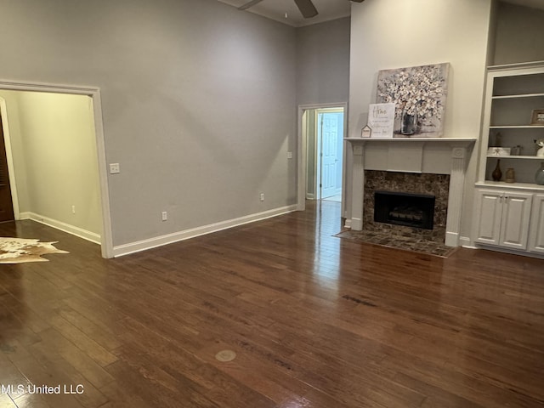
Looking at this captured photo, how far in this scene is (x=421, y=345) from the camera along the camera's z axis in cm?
274

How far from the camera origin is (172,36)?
506 cm

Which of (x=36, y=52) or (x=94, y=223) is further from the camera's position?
(x=94, y=223)

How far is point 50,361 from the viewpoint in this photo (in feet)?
8.42

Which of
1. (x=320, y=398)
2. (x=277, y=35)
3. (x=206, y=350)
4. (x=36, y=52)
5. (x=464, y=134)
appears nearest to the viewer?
(x=320, y=398)

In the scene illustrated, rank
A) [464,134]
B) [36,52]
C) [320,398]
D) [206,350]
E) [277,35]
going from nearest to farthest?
[320,398] → [206,350] → [36,52] → [464,134] → [277,35]

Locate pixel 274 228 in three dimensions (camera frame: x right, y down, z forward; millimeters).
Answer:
(50, 410, 6238)

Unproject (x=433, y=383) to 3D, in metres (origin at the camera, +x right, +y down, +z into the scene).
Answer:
(1.02, 1.13, 2.32)

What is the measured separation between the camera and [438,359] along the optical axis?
2562 millimetres

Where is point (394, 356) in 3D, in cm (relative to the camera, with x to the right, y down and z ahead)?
(87, 108, 260)

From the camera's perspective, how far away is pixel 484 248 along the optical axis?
16.3ft

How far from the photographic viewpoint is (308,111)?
8.43 meters

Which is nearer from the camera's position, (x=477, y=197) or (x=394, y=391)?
(x=394, y=391)

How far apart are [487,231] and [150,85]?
485 centimetres

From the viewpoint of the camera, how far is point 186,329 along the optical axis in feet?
9.80

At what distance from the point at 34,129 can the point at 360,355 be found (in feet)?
21.4

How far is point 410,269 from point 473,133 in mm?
2023

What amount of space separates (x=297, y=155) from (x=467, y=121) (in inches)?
132

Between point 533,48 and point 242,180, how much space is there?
4469mm

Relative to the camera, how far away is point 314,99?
7004 millimetres

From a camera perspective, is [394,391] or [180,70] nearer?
[394,391]

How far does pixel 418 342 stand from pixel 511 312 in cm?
110

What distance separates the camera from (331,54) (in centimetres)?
665
